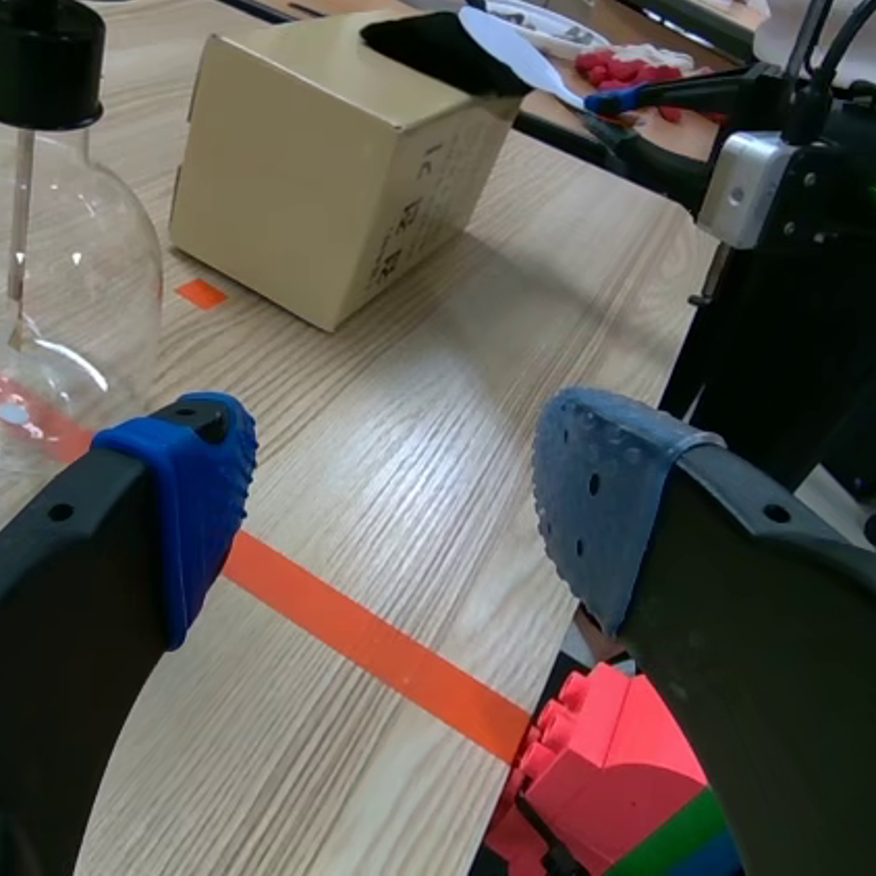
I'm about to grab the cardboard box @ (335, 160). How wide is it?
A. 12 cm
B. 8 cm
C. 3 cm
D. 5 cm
A
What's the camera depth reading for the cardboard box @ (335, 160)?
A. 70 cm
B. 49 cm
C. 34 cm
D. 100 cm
C
